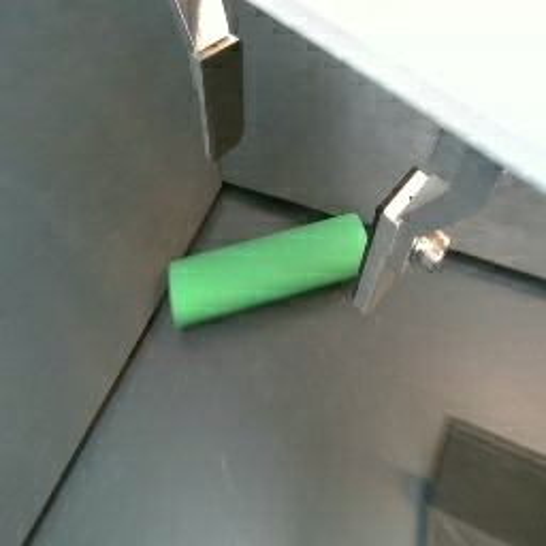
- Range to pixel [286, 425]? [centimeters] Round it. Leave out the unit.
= 22
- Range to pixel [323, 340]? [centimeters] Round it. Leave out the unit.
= 25
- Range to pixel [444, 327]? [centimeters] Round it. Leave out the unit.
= 24
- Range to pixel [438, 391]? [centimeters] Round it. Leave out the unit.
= 22
